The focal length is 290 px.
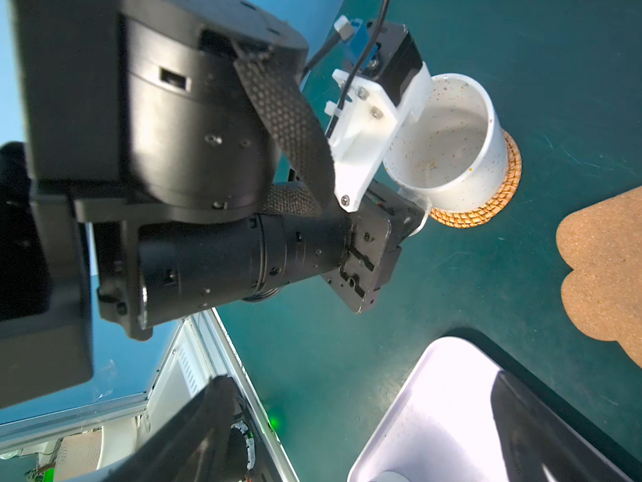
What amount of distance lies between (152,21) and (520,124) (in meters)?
0.302

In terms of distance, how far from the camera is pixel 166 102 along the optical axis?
3.26 inches

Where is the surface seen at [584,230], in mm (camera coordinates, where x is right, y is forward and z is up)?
(215, 208, 7)

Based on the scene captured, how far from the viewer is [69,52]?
7.4 centimetres

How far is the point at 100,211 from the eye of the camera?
0.092 metres

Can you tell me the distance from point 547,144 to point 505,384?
24.9cm

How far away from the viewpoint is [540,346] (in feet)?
0.738

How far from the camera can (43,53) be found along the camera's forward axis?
2.83 inches

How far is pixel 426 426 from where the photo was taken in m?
0.280

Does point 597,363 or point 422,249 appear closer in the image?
point 597,363

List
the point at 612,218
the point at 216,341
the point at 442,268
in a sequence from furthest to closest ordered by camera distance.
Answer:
the point at 216,341 > the point at 442,268 > the point at 612,218

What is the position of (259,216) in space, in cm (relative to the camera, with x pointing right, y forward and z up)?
(-2.7, 13.3, 1.1)

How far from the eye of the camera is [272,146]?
0.103m

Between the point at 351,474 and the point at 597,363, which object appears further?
the point at 351,474

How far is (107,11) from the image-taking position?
0.239ft

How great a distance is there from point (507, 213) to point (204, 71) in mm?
272

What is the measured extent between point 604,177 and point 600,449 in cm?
19.5

